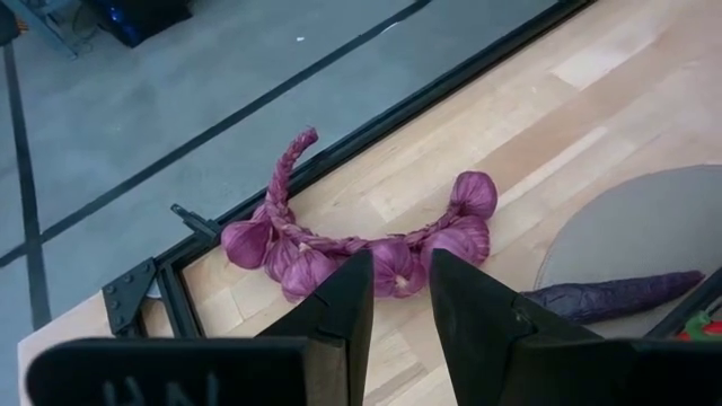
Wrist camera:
In the left-right direction, the dark purple long vegetable is displaced from the claw by 0.173 m right.
The remaining forward travel before the fingers are even with the dark purple long vegetable is 0.156 m.
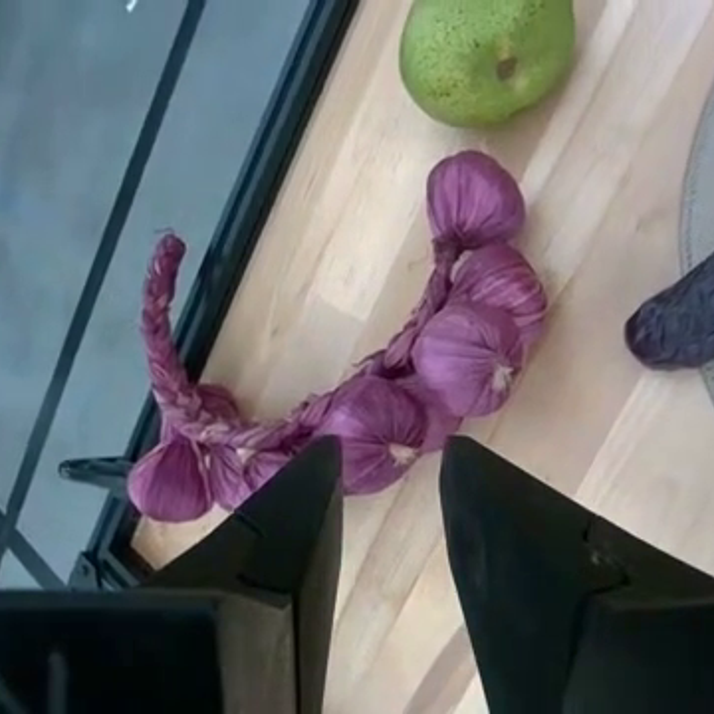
In the left-right direction, the green fruit is displaced from the claw by 0.058 m right.
The remaining forward travel before the fingers are even with the green fruit is 0.216 m.
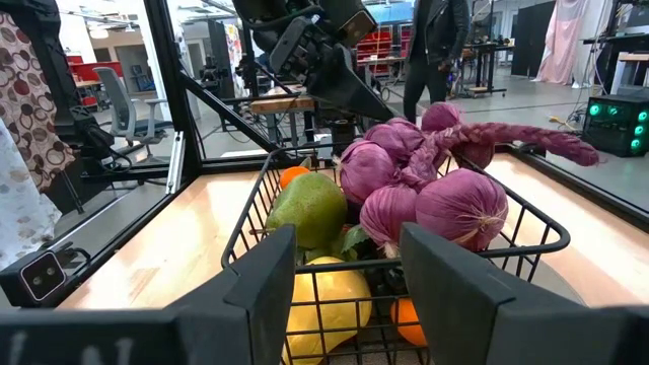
In the left-right direction, the green pear at column 309, row 207 is displaced from the claw by 0.023 m left.
The remaining forward travel before the fingers are even with the green pear at column 309, row 207 is 0.183 m.
